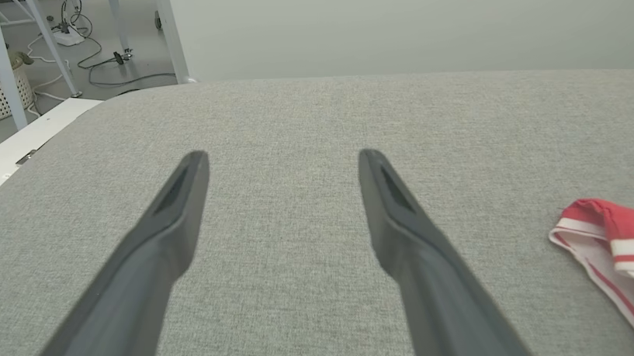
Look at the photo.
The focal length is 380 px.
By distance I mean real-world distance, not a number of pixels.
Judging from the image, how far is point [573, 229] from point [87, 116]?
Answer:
About 48 centimeters apart.
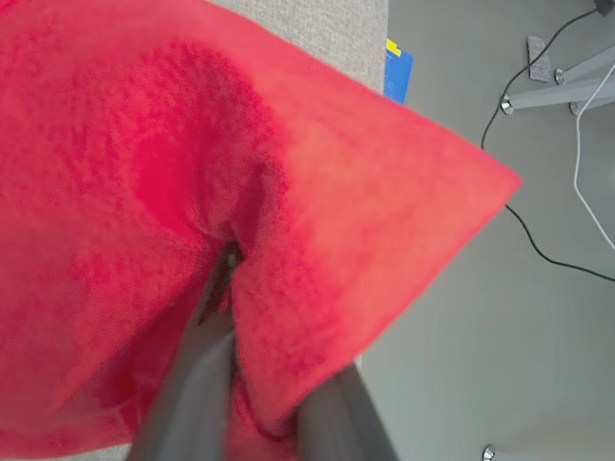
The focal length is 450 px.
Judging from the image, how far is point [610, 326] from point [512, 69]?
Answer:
About 64 centimeters apart.
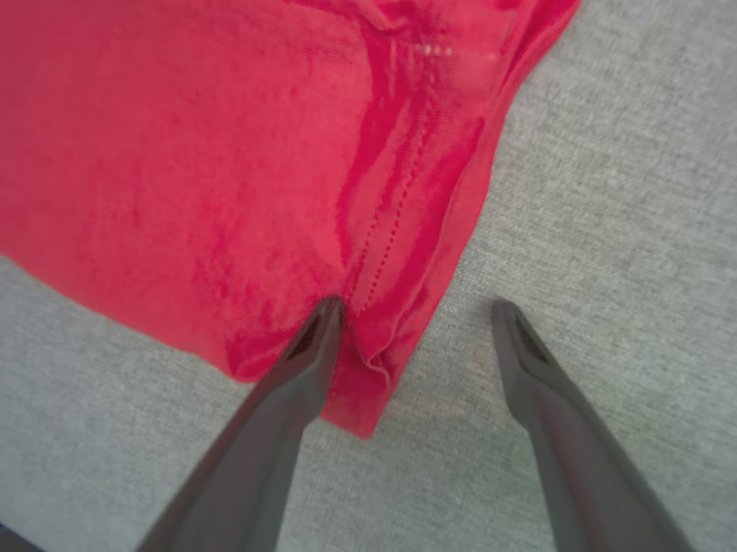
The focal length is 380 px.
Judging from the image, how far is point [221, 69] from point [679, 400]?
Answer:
About 14 centimeters apart.
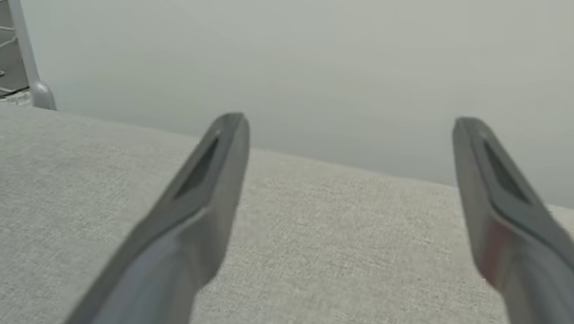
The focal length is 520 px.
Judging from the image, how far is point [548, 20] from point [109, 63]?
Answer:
About 63 centimeters apart.
